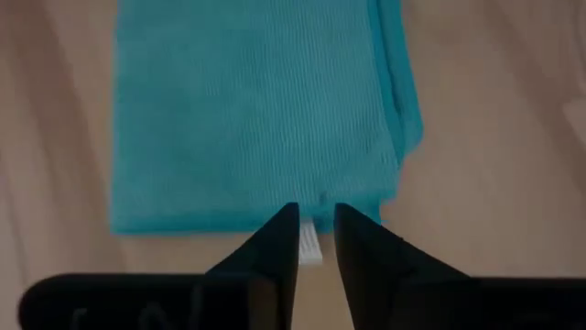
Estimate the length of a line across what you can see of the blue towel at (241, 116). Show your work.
Actual size ~ 15.4 cm
Edges: (114, 116), (418, 116)
Apparent size = 418 - 114 = 304 px
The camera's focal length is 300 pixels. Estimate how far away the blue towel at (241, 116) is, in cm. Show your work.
Distance = focal length * actual size / apparent size = 300 * 15.4 / 304 = 15.2 cm
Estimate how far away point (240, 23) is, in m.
0.158
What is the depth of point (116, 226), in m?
0.141
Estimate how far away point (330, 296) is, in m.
0.139
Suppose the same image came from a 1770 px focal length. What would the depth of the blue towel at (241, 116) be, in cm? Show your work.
Distance = focal length * actual size / apparent size = 1770 * 15.4 / 304 = 89.7 cm
